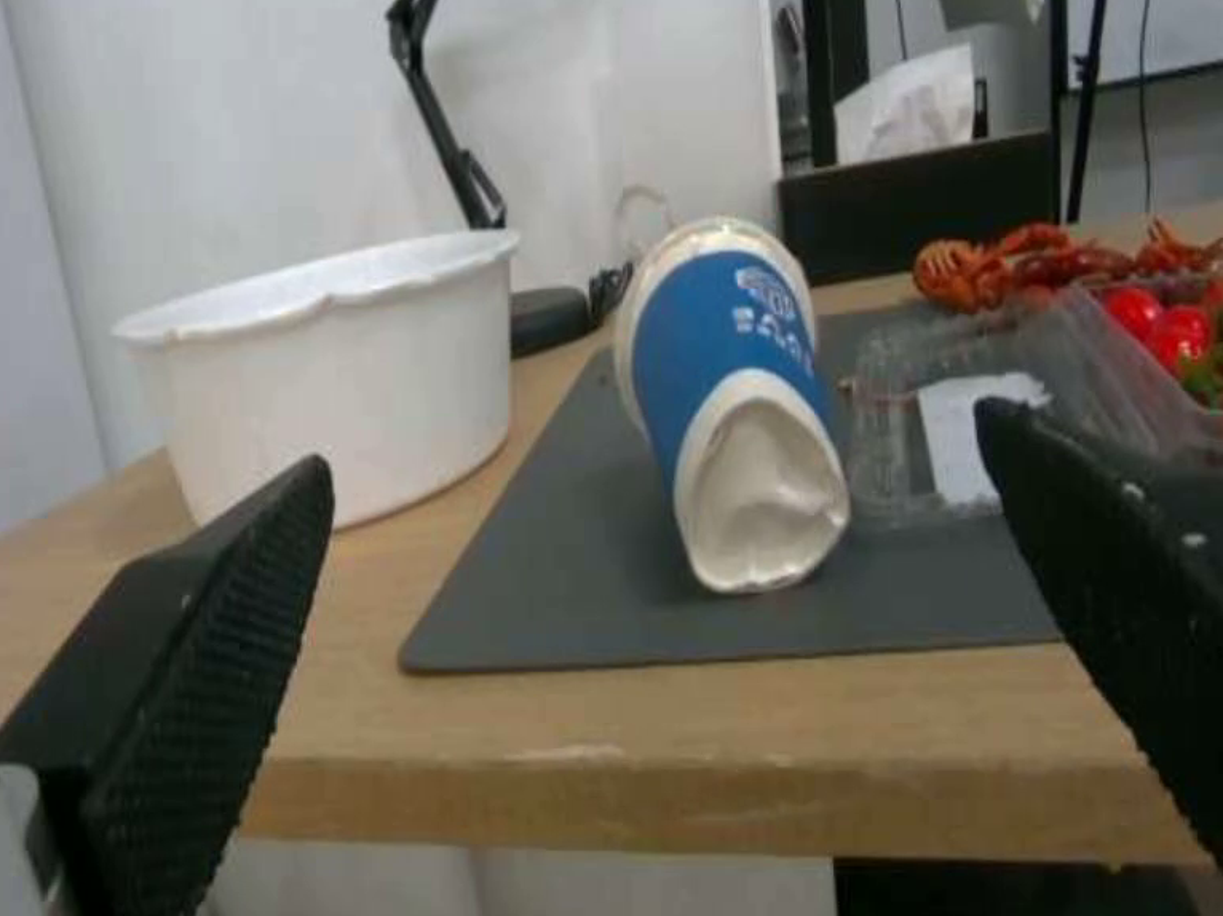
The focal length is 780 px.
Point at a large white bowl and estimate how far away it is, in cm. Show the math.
Pixel: (363, 359)
Edges: (167, 436), (508, 347)
Apparent size = sqrt((508 - 167)**2 + (436 - 347)**2) = 352 px
Physical size ~ 18.1 cm
Depth = focal length * physical size / apparent size = 780 * 18.1 / 352 = 40.1 cm
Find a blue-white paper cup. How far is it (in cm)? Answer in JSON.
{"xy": [720, 380], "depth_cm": 26.5}
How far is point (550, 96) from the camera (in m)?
0.86
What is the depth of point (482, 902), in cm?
104.6
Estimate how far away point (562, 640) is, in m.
0.27
